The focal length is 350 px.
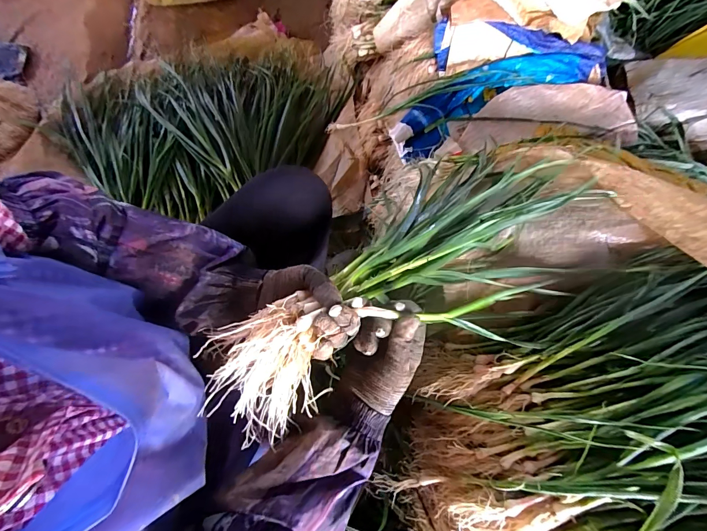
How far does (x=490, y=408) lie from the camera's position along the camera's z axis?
1.466 feet

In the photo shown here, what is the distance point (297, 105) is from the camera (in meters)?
1.049

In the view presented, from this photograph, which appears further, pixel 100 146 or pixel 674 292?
pixel 100 146

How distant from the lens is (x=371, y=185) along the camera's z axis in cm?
91.6

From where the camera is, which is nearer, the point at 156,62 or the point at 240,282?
the point at 240,282

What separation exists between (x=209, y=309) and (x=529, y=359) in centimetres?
40.5

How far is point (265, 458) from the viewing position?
327 mm

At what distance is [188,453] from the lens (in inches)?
11.38

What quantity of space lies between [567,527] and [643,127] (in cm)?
96.7

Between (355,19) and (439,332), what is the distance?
805 millimetres

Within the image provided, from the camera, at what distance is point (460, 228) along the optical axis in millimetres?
453

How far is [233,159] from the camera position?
34.15 inches

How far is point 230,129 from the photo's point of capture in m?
0.909

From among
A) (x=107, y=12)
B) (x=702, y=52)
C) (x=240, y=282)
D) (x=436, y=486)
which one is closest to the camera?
(x=240, y=282)

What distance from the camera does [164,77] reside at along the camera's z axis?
1016 mm

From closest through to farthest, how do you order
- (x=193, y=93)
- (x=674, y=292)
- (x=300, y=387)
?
(x=300, y=387)
(x=674, y=292)
(x=193, y=93)

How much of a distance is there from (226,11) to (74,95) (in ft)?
2.054

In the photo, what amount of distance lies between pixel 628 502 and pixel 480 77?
2.523 ft

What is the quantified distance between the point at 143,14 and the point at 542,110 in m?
1.432

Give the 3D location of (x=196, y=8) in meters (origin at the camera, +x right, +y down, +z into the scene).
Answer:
(-0.556, -0.907, 1.243)

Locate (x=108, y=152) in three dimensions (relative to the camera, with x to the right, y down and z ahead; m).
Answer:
(-0.653, -0.302, 0.940)

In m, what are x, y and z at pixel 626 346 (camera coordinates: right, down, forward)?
(0.370, 0.109, 0.477)

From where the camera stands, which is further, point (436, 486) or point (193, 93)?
point (193, 93)
